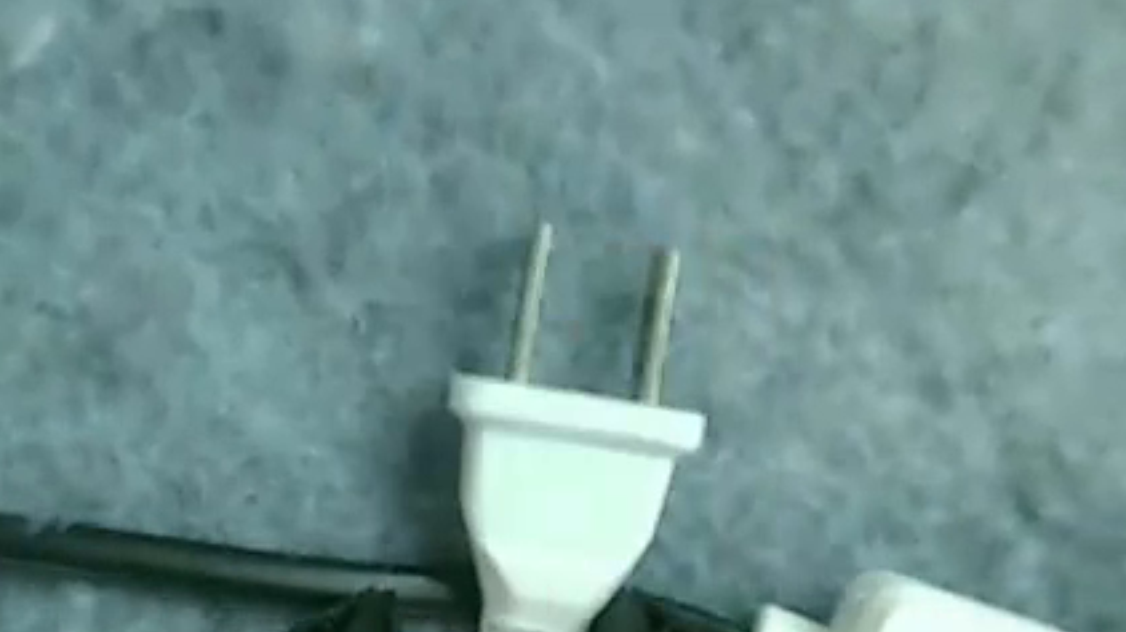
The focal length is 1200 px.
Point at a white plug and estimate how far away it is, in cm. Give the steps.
Position in the image: (564, 470)
Edges: (463, 508), (663, 500)
Apparent span = √((663 − 463)² + (508 − 500)²) = 200 px
Real span ≈ 1.8 cm
Distance = focal length × real span ÷ apparent span = 1200 × 1.8 ÷ 200 = 10.8 cm
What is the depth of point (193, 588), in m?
0.116
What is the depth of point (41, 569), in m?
0.117
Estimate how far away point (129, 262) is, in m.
0.116
